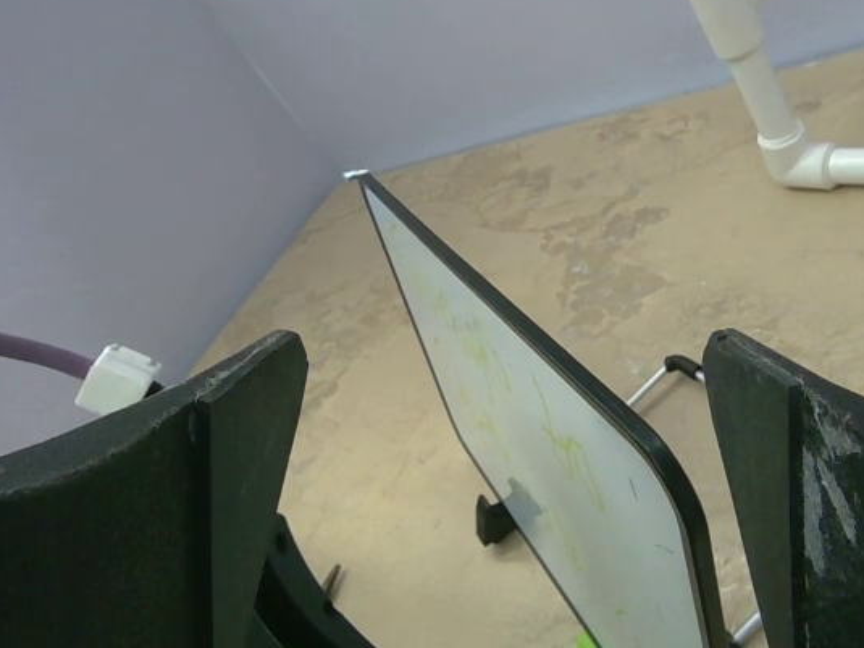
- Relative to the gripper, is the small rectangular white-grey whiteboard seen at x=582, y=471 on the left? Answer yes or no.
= no
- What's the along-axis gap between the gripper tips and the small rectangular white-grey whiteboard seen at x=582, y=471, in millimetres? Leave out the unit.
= 25
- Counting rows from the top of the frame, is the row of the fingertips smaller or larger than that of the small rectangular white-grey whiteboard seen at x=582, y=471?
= smaller
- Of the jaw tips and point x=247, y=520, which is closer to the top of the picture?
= the jaw tips
